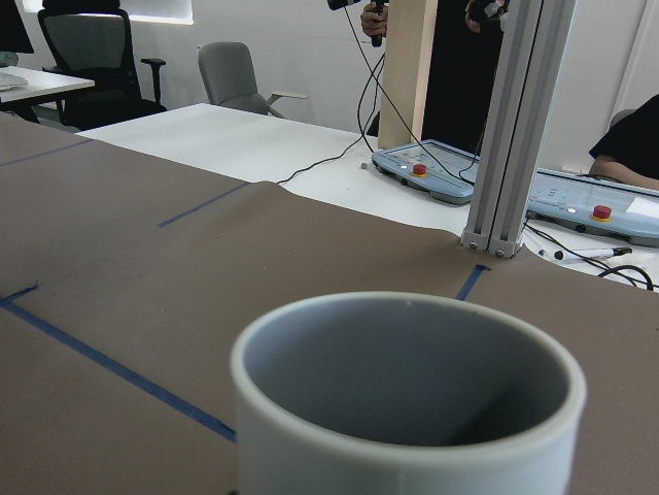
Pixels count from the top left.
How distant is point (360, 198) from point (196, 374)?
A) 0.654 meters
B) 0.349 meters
A) 0.654 meters
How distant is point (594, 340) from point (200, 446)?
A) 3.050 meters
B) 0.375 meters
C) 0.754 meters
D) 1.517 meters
B) 0.375 meters
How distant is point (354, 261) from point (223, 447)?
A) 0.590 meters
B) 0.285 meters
B) 0.285 meters
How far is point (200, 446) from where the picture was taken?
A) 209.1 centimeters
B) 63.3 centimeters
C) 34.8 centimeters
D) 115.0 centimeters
C) 34.8 centimeters
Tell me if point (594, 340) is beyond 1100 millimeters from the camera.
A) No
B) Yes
A) No
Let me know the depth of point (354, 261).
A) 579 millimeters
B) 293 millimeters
A) 579 millimeters
